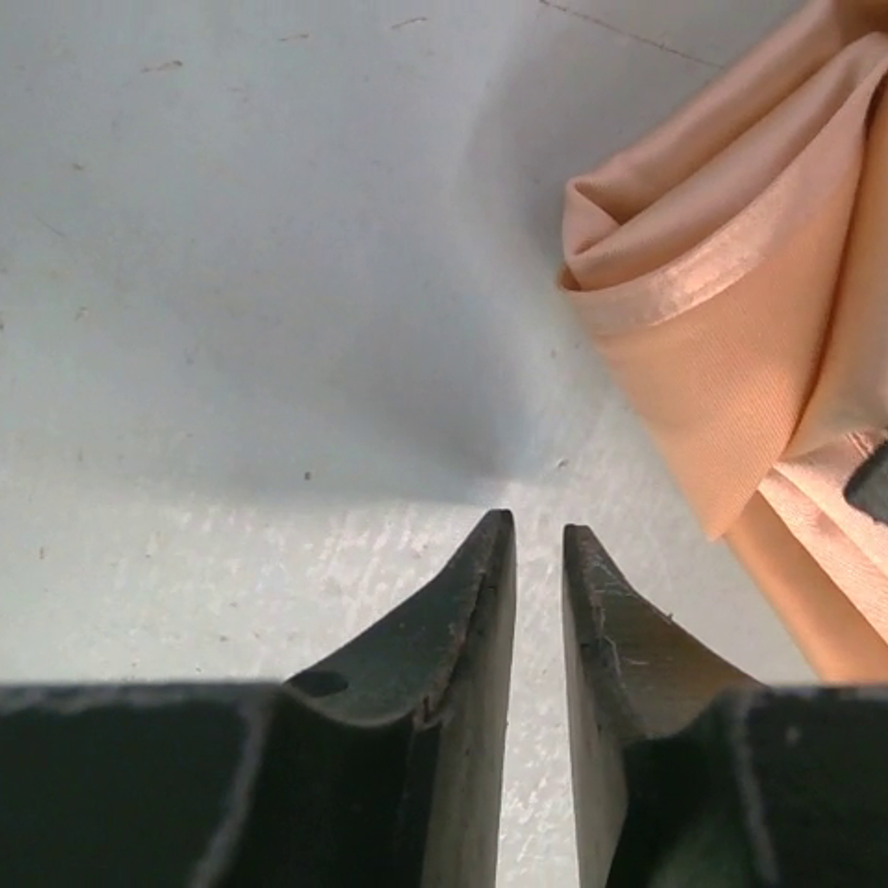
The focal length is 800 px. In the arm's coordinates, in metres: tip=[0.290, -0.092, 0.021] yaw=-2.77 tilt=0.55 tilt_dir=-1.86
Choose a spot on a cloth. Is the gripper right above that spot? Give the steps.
Cloth: at (827, 202)
Going straight down, the gripper lands at: (508, 507)
Error right in the picture ~ 0.042 m
Error up in the picture ~ 0.062 m
Picture right, in the arm's axes = (cos(yaw), sin(yaw)) = (cos(-2.77), sin(-2.77)) = (-0.932, -0.363)
Picture up, in the arm's axes = (-sin(yaw), cos(yaw)) = (0.363, -0.932)
Move = error right * picture right + error up * picture up = 0.042 * (-0.932, -0.363) + 0.062 * (0.363, -0.932) = (-0.017, -0.073) m
New position = tip + move = (0.290, -0.092) + (-0.017, -0.073) = (0.273, -0.165) m
Distance to move = sqrt((-0.017)**2 + (-0.073)**2) = 0.075 m
Lined up (within 0.02 m)? 0.075 >= 0.02, so no
